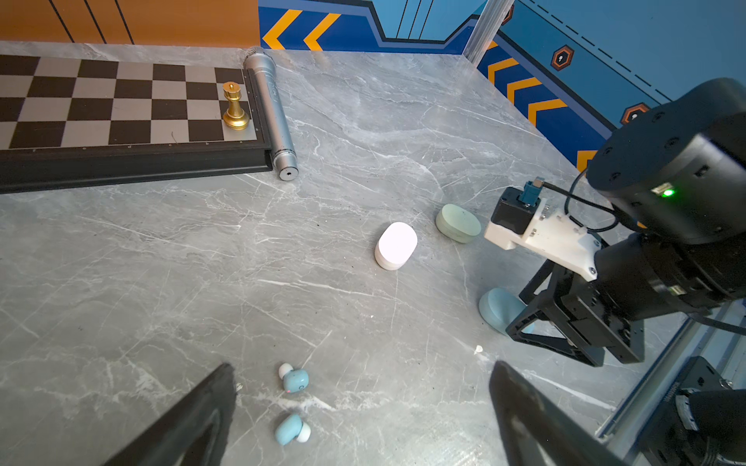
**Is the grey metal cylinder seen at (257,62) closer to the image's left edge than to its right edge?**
yes

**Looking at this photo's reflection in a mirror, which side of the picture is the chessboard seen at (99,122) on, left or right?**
right

